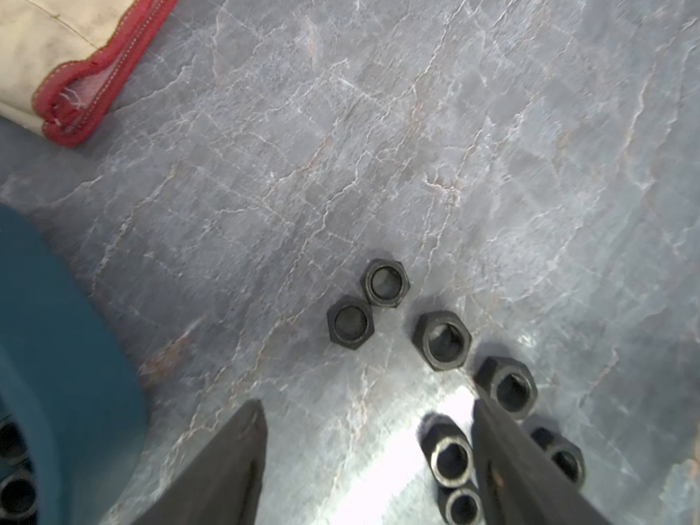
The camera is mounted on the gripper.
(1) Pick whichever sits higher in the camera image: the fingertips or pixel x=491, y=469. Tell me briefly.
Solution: In the camera image, the fingertips appear higher than pixel x=491, y=469.
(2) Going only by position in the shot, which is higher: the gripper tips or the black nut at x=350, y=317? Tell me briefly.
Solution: In the shot, the black nut at x=350, y=317 appears higher than the gripper tips.
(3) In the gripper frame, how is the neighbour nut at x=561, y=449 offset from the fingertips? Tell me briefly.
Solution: You'd move 0.091 m right, 0.064 m down and 0.029 m forward.
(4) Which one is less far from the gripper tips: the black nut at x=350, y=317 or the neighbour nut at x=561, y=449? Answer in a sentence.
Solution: Of the neighbour nut at x=561, y=449 and the black nut at x=350, y=317, the fingertips are closer to the black nut.
